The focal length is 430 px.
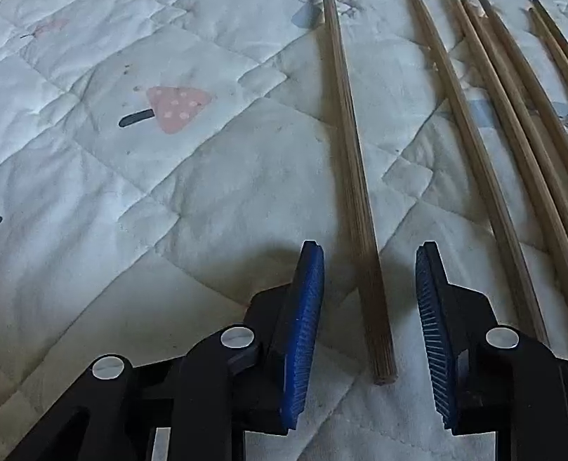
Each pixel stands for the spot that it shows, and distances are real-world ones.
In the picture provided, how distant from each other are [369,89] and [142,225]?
10.9cm

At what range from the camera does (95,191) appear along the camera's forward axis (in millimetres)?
142

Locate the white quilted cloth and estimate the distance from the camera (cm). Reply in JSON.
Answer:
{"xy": [86, 126], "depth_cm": 15.7}

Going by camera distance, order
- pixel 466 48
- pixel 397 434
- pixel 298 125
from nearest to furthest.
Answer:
pixel 397 434 → pixel 298 125 → pixel 466 48

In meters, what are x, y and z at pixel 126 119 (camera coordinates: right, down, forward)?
(-0.064, -0.041, 0.160)

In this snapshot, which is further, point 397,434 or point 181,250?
point 181,250

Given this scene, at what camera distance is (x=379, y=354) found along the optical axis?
0.377 ft

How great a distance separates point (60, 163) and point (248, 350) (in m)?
0.11

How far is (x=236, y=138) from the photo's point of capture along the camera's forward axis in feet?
0.52

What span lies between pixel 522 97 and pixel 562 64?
0.163ft

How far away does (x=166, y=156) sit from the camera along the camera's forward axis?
15.1 cm

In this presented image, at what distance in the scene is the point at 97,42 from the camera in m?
0.19

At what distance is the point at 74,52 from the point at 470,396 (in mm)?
210

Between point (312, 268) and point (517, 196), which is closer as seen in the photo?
point (312, 268)

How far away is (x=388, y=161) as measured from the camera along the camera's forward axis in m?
0.15

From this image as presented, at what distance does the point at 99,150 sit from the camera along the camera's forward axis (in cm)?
15.1

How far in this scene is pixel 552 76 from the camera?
7.46 inches

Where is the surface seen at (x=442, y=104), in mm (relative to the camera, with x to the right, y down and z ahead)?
(68, -54, 173)
